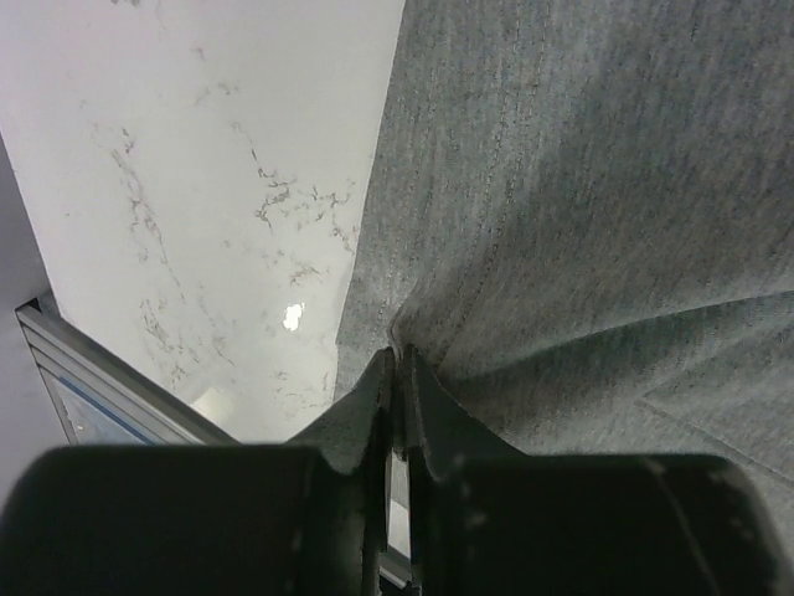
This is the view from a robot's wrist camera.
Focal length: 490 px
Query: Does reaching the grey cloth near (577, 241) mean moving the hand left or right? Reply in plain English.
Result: For the grey cloth near (577, 241), it's right.
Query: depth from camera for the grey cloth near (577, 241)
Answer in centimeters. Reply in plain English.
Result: It's 13.7 centimeters away.
